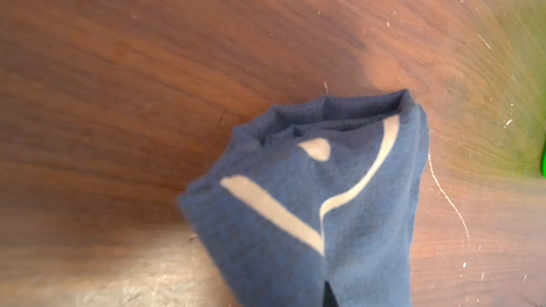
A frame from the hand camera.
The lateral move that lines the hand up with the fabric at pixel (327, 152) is 1.0 cm to the right.
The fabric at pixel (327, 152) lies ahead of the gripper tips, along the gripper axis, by 2.2 cm.
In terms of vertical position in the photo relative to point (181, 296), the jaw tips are further up.
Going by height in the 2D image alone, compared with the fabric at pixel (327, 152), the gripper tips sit lower.
